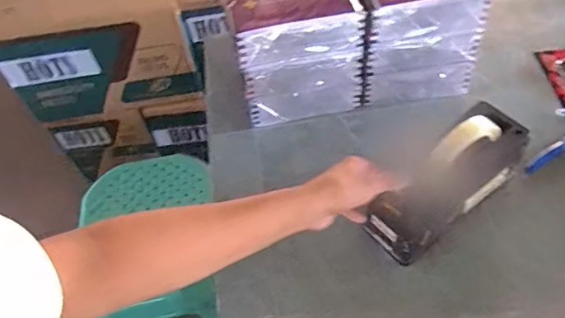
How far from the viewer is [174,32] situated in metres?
1.211

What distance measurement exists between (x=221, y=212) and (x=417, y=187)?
0.207 metres

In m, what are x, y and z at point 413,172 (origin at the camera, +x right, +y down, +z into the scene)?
(0.140, 0.014, 0.506)

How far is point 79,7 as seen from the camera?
4.080ft

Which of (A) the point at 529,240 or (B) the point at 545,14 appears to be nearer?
(A) the point at 529,240

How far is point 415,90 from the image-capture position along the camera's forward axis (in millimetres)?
708

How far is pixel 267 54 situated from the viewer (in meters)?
0.612

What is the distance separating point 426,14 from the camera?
603 mm

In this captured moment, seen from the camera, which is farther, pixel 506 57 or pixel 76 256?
pixel 506 57

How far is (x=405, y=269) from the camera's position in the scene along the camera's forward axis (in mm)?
536

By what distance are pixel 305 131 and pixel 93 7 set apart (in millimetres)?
790

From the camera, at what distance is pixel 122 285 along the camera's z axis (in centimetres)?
41.6

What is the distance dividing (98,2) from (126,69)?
0.552 feet

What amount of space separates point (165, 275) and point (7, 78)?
112.4cm

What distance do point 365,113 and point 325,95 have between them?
75 millimetres

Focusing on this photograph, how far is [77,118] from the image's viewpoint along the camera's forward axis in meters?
1.464

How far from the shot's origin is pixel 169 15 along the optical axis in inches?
45.50

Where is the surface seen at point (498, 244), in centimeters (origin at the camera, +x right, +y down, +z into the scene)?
(25.8, 10.2, 55.4)

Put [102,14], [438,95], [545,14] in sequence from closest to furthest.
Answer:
[438,95]
[545,14]
[102,14]

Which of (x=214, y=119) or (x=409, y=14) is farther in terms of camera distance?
(x=214, y=119)

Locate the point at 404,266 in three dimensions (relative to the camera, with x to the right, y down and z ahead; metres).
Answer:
(0.140, 0.123, 0.538)

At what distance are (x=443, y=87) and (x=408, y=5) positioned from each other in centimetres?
16.6

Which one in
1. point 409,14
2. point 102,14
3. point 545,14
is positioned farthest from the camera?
point 102,14
